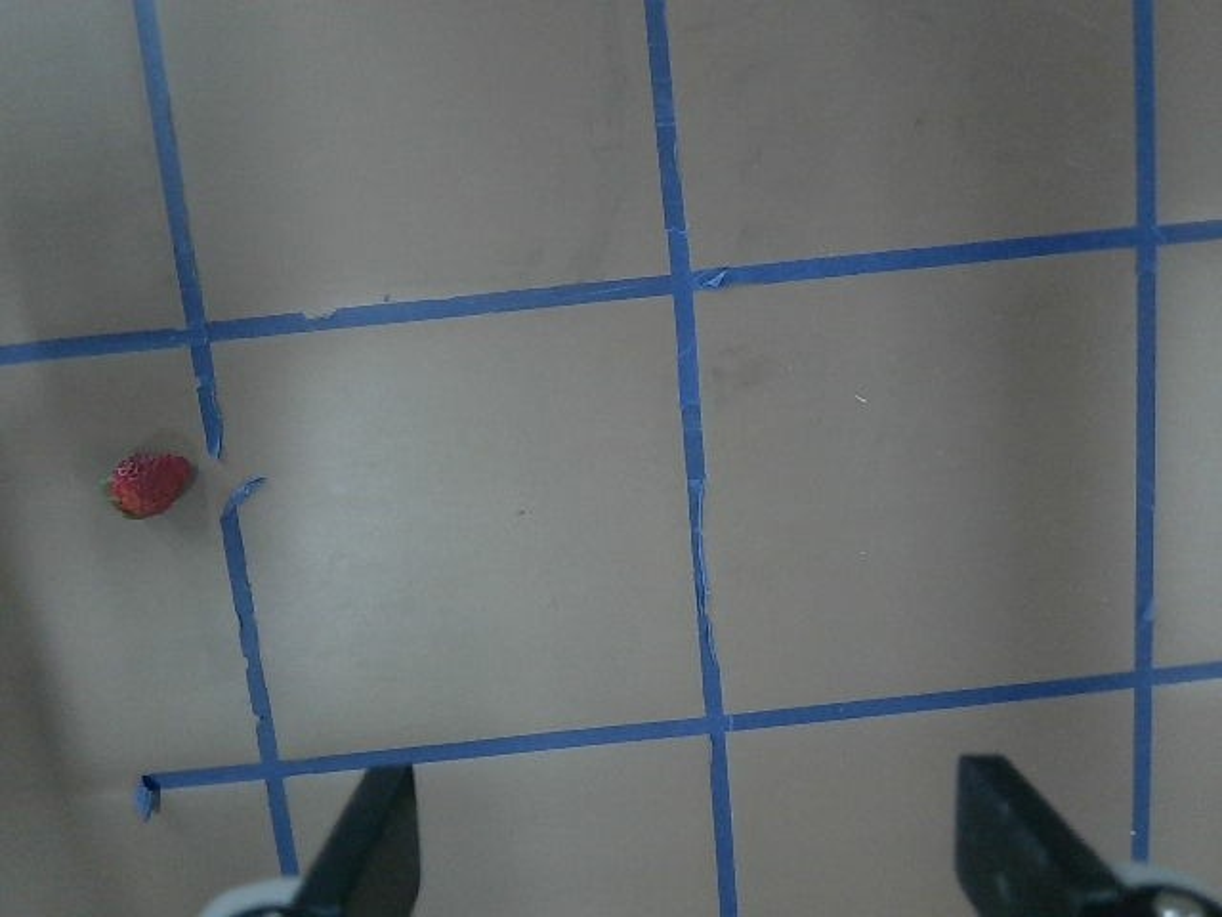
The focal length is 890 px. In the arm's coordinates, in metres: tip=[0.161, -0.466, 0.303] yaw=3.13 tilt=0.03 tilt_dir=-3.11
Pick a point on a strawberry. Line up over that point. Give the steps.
Strawberry: at (146, 482)
Spot straight below the gripper: (628, 512)
Gap right in the picture ≈ -0.236 m
Gap up in the picture ≈ 0.024 m
Picture right, in the arm's axes = (cos(yaw), sin(yaw)) = (cos(3.13), sin(3.13)) = (-1.000, 0.012)
Picture up, in the arm's axes = (-sin(yaw), cos(yaw)) = (-0.012, -1.000)
Move = gap right × picture right + gap up × picture up = -0.236 × (-1.000, 0.012) + 0.024 × (-0.012, -1.000) = (0.236, -0.027) m
New position = tip + move = (0.161, -0.466) + (0.236, -0.027) = (0.397, -0.493) m
Length of the move = √(0.236² + (-0.027)²) = 0.238 m
Already lined up (within 0.02 m)? 0.238 ≥ 0.02, so no
